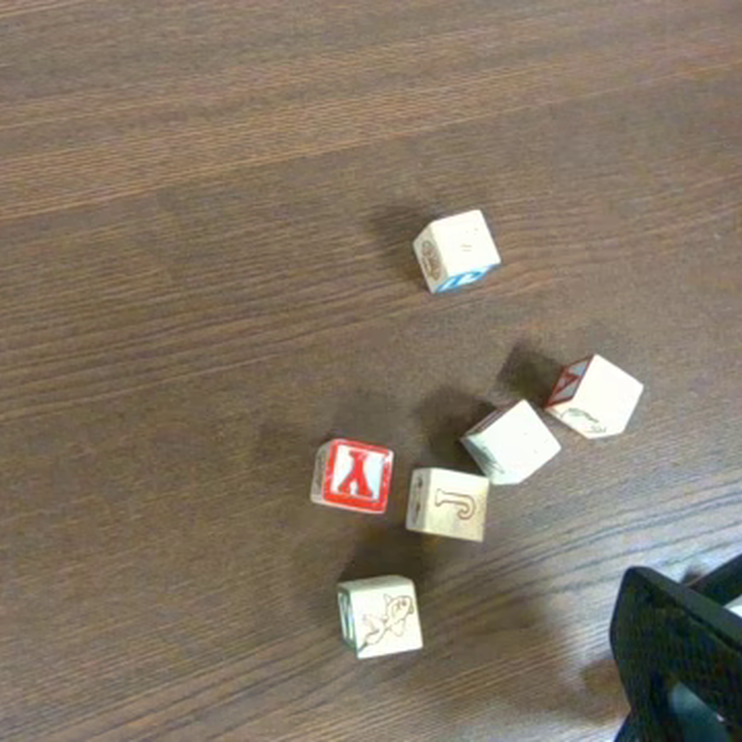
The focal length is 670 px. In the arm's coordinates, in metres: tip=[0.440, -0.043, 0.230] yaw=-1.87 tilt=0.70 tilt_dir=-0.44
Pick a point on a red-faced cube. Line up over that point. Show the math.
Red-faced cube: at (355, 464)
Going straight down, the gripper lands at: (230, 552)
Error right in the image ~ 0.056 m
Error up in the image ~ 0.041 m
Image right, in the arm's axes = (cos(yaw), sin(yaw)) = (cos(-1.87), sin(-1.87)) = (-0.295, -0.956)
Image up, in the arm's axes = (-sin(yaw), cos(yaw)) = (0.956, -0.295)
Move = error right * image right + error up * image up = 0.056 * (-0.295, -0.956) + 0.041 * (0.956, -0.295) = (0.023, -0.066) m
Target = tip + move = (0.440, -0.043) + (0.023, -0.066) = (0.463, -0.109) m
Distance to move = sqrt(0.023**2 + (-0.066)**2) = 0.070 m
Lined up to begin with (within 0.02 m)? 0.070 >= 0.02, so no
